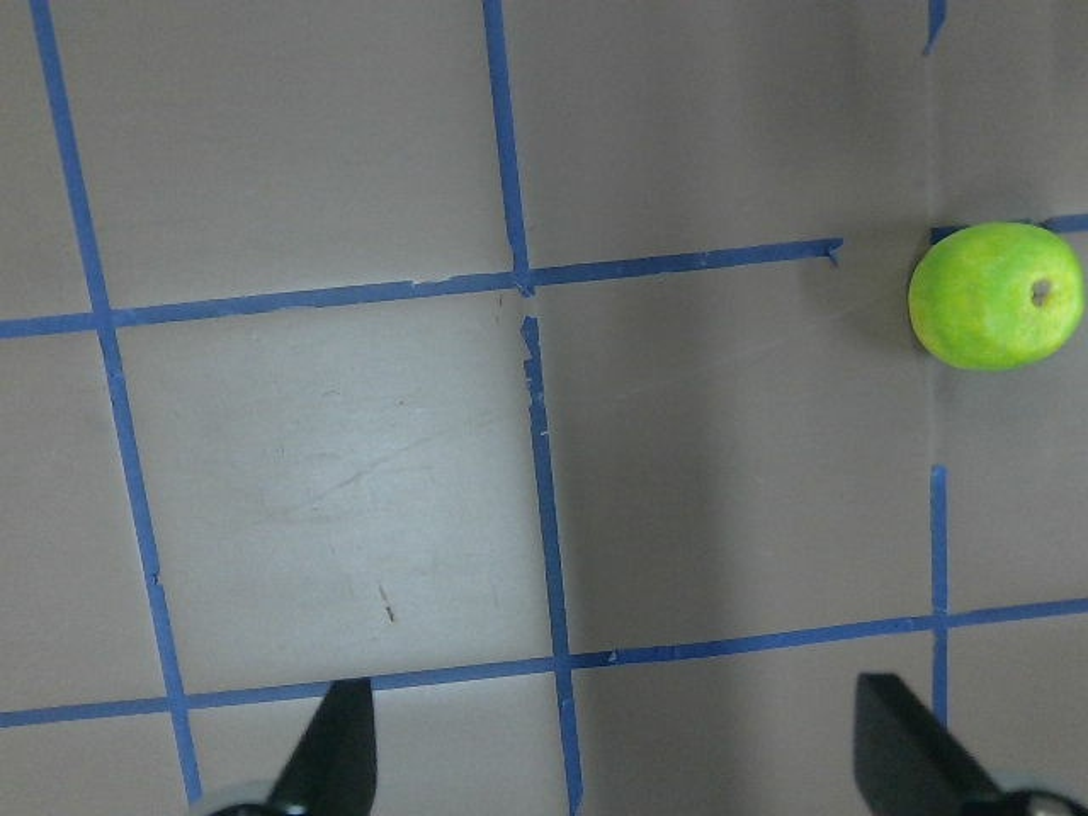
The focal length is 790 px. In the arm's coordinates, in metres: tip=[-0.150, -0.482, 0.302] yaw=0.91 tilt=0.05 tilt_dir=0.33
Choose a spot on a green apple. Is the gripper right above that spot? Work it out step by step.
Green apple: pixel (995, 298)
Where the gripper would land: (551, 435)
Offset right in the picture ~ 0.225 m
Offset up in the picture ~ 0.076 m
Picture right, in the arm's axes = (cos(yaw), sin(yaw)) = (cos(0.91), sin(0.91)) = (0.614, 0.790)
Picture up, in the arm's axes = (-sin(yaw), cos(yaw)) = (-0.790, 0.614)
Move = offset right * picture right + offset up * picture up = 0.225 * (0.614, 0.790) + 0.076 * (-0.790, 0.614) = (0.078, 0.224) m
New position = tip + move = (-0.150, -0.482) + (0.078, 0.224) = (-0.072, -0.258) m
Length of the move = sqrt(0.078**2 + 0.224**2) = 0.237 m
Lined up (within 0.02 m)? 0.237 >= 0.02, so no
